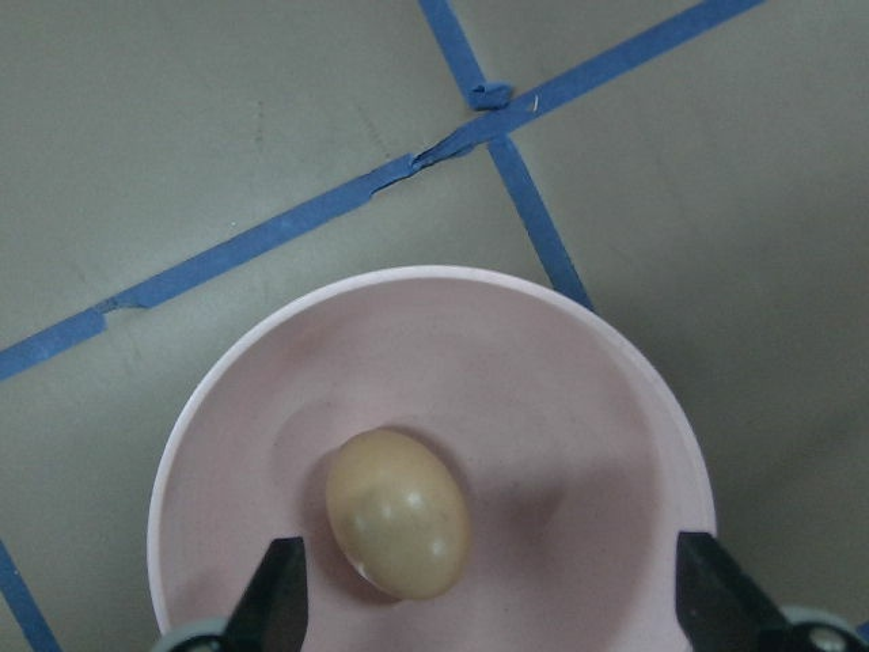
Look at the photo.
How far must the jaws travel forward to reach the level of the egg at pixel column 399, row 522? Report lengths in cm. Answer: 3.1 cm.
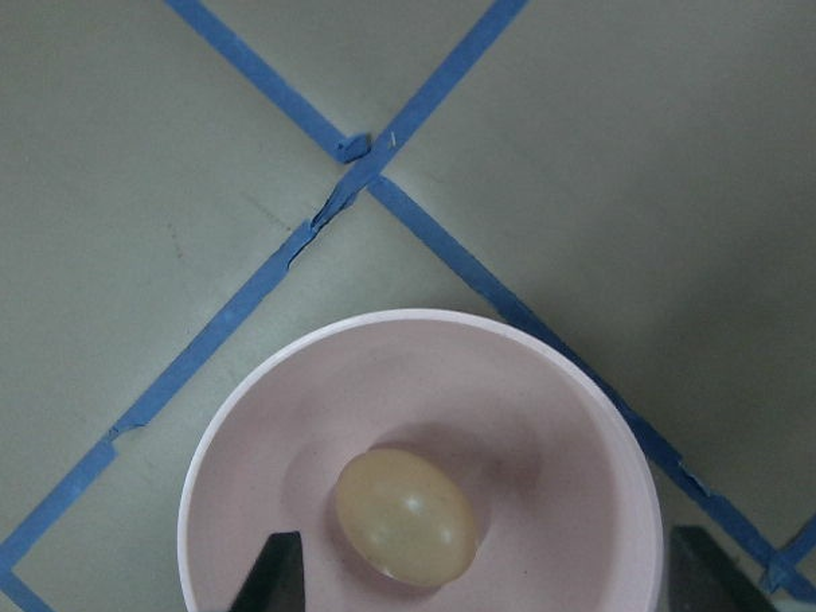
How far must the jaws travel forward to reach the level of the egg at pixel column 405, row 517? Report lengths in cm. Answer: 5.3 cm.
